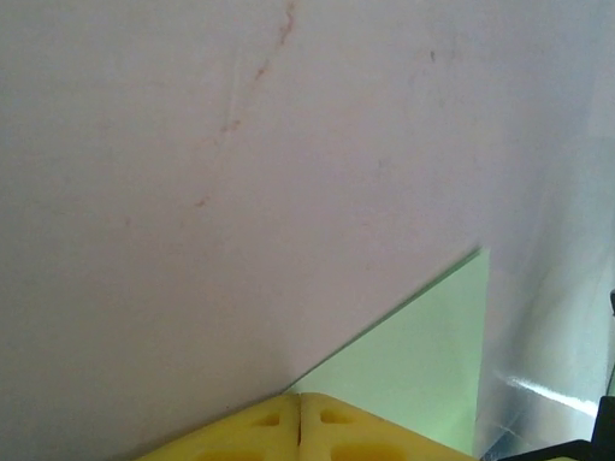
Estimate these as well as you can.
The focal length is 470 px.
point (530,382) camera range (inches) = 8.4
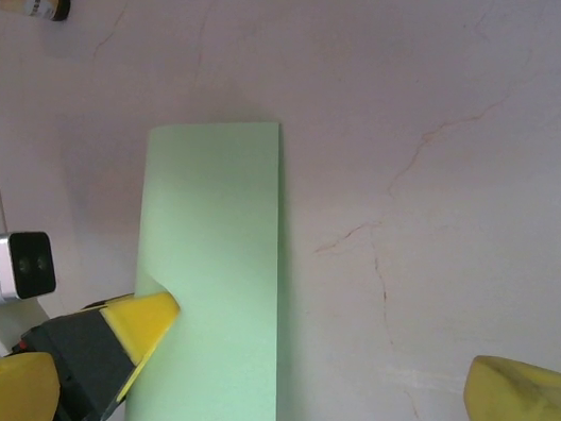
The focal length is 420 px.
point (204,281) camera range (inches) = 9.5
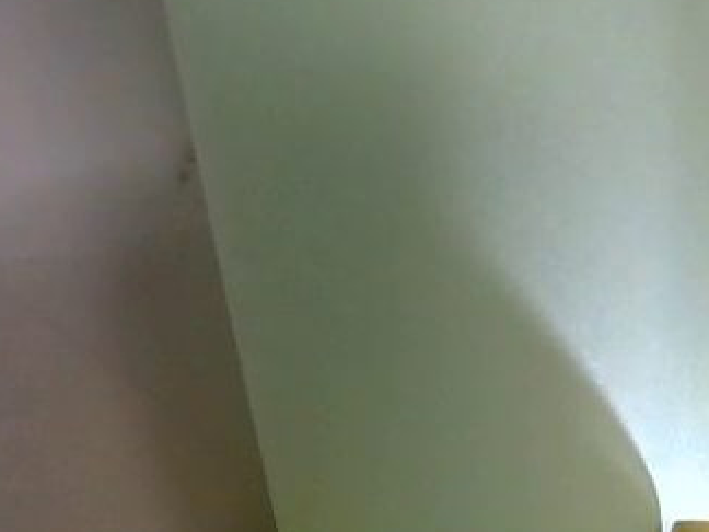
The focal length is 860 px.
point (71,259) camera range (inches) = 2.9
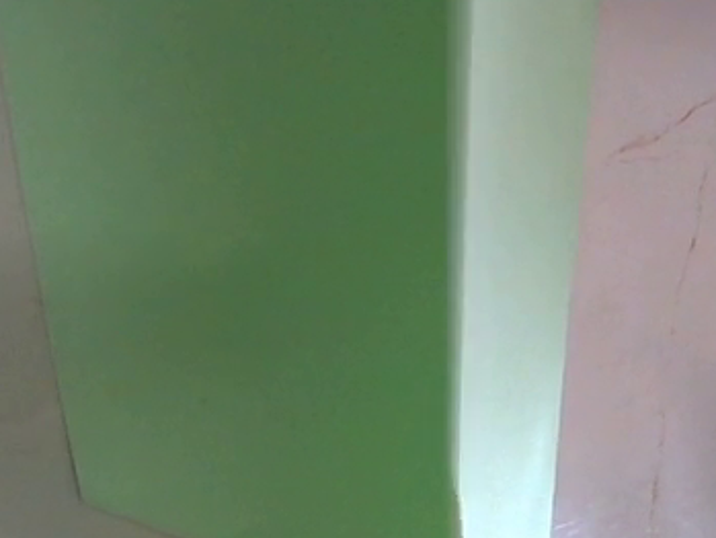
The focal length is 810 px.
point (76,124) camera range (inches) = 3.6
